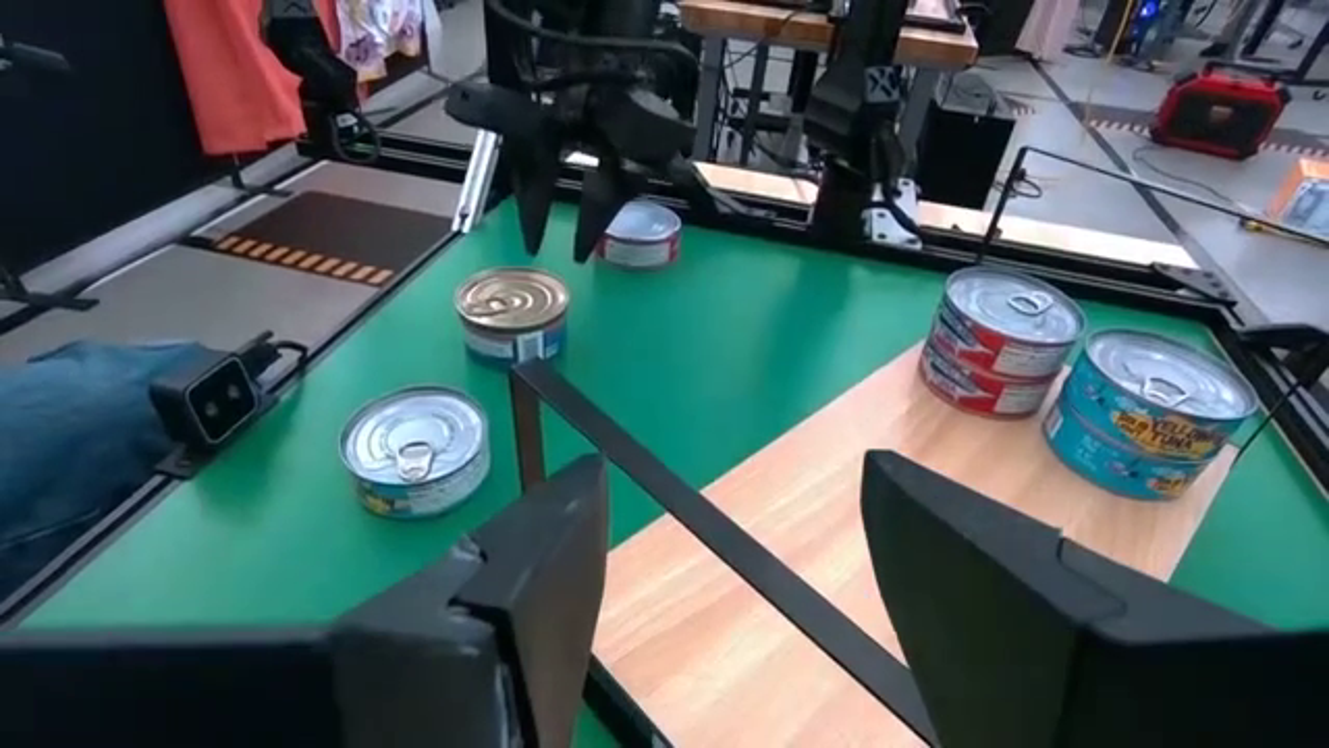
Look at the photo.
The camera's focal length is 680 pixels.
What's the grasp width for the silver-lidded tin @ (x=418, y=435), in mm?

81 millimetres

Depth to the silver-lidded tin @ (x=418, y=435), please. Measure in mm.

418 millimetres

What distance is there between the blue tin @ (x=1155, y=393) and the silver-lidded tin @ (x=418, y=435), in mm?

421 millimetres

